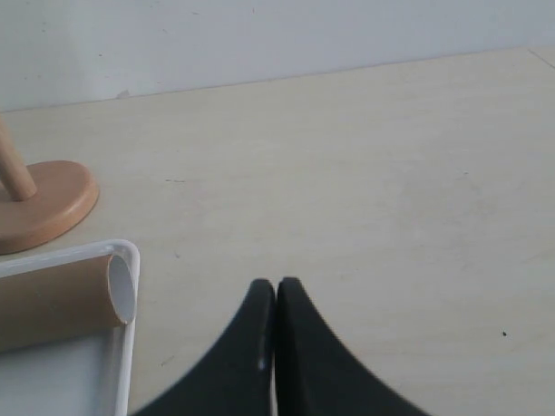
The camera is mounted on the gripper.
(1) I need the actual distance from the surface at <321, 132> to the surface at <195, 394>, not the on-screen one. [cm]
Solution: 47.7
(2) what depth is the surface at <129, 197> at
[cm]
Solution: 46.6
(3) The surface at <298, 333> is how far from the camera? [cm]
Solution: 8.9
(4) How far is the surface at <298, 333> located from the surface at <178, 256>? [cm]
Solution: 31.2
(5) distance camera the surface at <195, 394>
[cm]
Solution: 6.8
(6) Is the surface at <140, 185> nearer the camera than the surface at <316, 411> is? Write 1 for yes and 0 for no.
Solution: 0
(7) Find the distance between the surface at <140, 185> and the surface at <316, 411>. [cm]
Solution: 44.7
